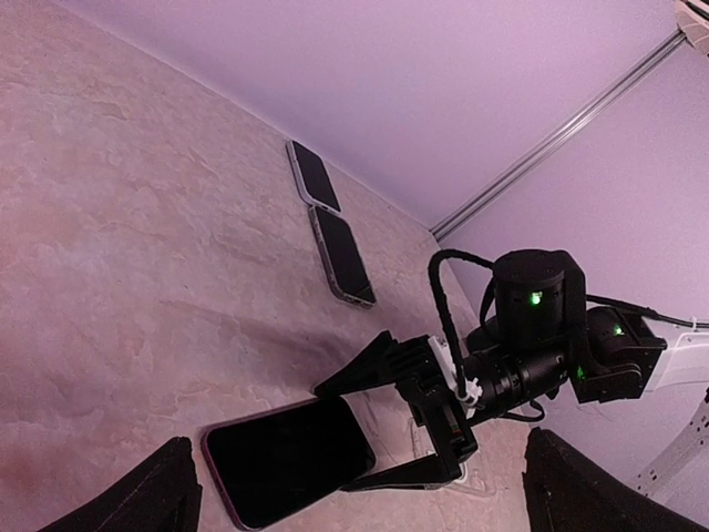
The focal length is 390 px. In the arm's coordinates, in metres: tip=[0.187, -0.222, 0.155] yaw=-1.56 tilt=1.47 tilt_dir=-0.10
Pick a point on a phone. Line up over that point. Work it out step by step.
Phone: at (277, 462)
Going straight down, the gripper lands at: (152, 529)
Error right in the image ≈ 0.070 m
Error up in the image ≈ 0.072 m
Image right, in the arm's axes = (cos(yaw), sin(yaw)) = (cos(-1.56), sin(-1.56)) = (0.011, -1.000)
Image up, in the arm's axes = (-sin(yaw), cos(yaw)) = (1.000, 0.011)
Move = error right × image right + error up × image up = 0.070 × (0.011, -1.000) + 0.072 × (1.000, 0.011) = (0.073, -0.069) m
New position = tip + move = (0.187, -0.222) + (0.073, -0.069) = (0.260, -0.291) m
Distance to move = √(0.073² + (-0.069)²) = 0.100 m
Lined up already (within 0.02 m)? 0.100 ≥ 0.02, so no
